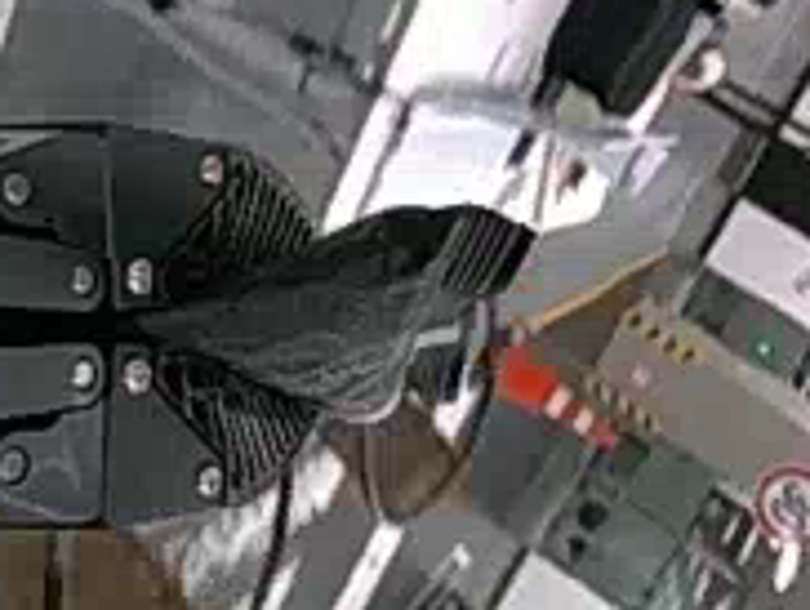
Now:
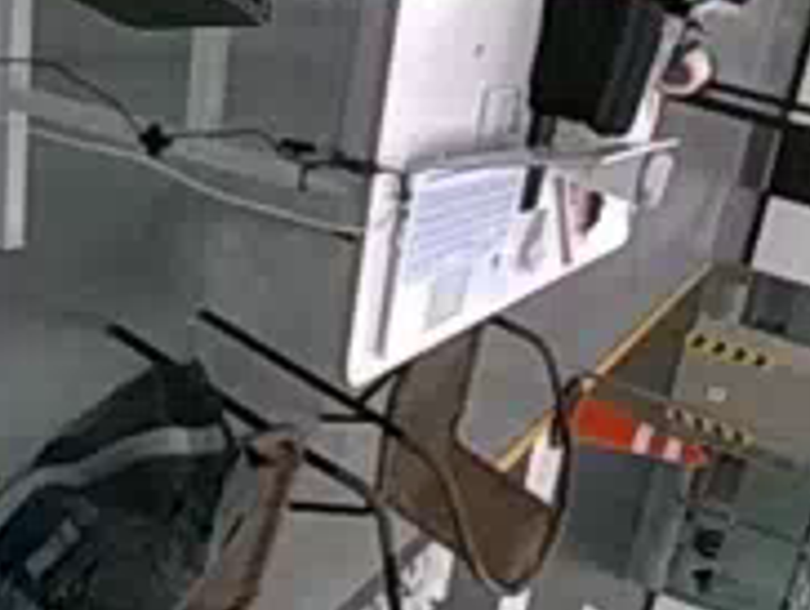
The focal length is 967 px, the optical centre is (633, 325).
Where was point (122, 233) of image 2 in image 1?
[100, 74]
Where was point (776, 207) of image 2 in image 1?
[744, 210]
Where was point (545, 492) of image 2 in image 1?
[450, 431]
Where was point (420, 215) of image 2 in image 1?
[411, 147]
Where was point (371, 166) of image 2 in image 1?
[376, 85]
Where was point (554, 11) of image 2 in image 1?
out of view
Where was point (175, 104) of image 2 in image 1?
out of view
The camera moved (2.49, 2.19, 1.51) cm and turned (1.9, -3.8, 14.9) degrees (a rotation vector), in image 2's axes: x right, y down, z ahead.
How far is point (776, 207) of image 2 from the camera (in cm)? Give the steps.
In image 1: (744, 210)
Lens distortion: small
Corrected for the turn = (744, 210) rotated by (-1.9, 3.8, -14.9) degrees = (779, 208)
Disparity in x = 779 - 776 = 3 px, too small to triangulate
Depth by eye ≈ 1005.5 cm
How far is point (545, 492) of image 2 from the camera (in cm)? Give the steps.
In image 1: (450, 431)
Lens distortion: small
Corrected for the turn = (450, 431) rotated by (-1.9, 3.8, -14.9) degrees = (552, 497)
Disparity in x = 552 - 545 = 7 px, too small to triangulate
Depth by eye ≈ 531.8 cm
